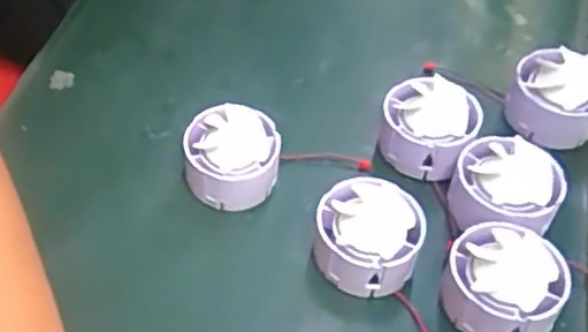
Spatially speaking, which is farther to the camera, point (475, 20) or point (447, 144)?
point (475, 20)

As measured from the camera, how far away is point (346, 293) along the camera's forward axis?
1.135 feet

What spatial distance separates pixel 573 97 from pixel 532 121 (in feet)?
0.07

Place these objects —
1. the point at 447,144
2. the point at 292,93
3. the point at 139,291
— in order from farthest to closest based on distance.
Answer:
the point at 292,93 → the point at 447,144 → the point at 139,291

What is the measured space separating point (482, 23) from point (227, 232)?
210 millimetres

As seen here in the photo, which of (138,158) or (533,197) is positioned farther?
(138,158)

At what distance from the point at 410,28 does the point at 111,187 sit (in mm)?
207

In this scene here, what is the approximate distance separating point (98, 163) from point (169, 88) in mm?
61

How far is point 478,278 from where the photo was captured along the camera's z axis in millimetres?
328

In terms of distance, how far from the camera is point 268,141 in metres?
0.36

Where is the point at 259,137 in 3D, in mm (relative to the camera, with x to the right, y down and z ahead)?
(-17, -14, 361)

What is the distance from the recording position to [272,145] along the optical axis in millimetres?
362

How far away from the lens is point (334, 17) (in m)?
0.46

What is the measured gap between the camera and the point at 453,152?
0.37 metres

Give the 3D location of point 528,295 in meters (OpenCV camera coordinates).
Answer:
(0.094, 0.052, 0.325)

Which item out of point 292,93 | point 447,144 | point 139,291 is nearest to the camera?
point 139,291

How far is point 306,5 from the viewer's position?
464 mm

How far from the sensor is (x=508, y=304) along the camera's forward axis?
0.32 meters

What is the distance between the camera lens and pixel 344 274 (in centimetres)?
33.7

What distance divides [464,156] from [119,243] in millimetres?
169

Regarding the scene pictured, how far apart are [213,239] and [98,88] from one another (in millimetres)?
119

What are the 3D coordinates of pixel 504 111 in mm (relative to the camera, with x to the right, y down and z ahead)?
(109, -30, 411)

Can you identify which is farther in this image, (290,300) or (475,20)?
(475,20)
